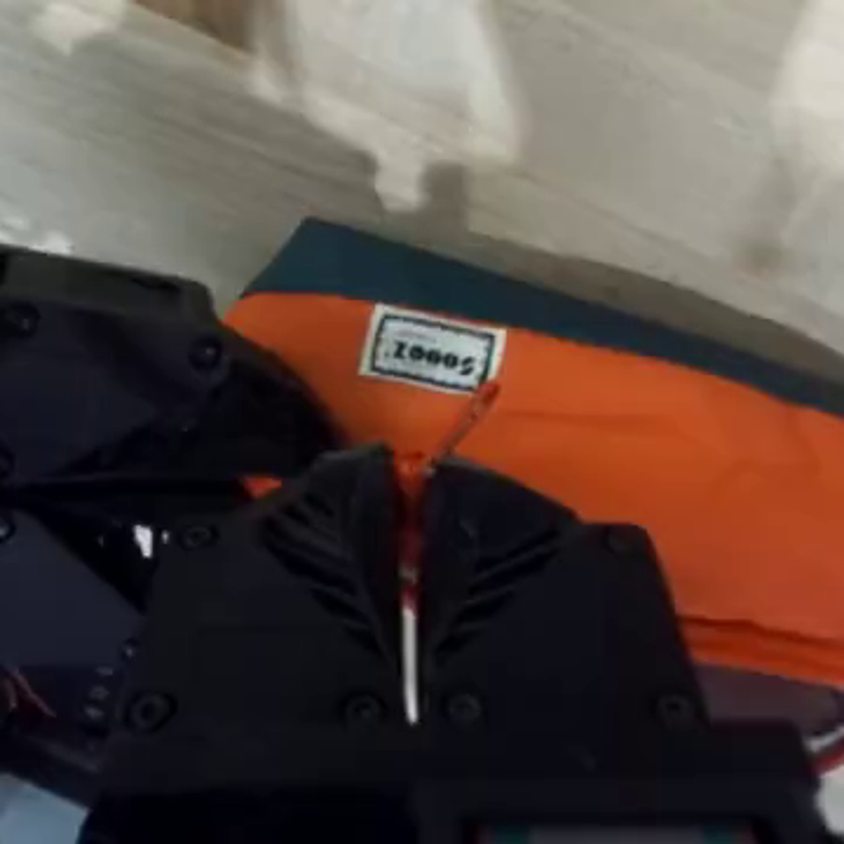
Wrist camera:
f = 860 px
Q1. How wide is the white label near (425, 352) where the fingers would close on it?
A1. Close to 0.019 metres.

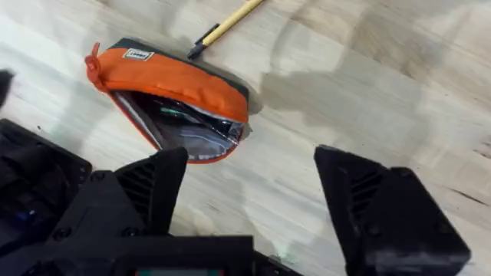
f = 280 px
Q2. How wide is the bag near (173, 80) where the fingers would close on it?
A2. Close to 0.113 metres.

